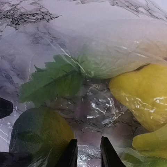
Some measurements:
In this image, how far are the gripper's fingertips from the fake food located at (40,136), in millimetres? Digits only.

41

